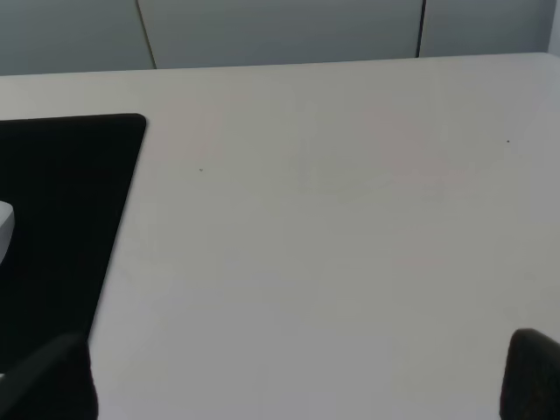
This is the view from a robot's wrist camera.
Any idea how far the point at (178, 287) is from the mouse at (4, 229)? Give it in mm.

about 163 millimetres

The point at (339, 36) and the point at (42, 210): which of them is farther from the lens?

the point at (339, 36)

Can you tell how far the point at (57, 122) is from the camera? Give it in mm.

about 587 millimetres

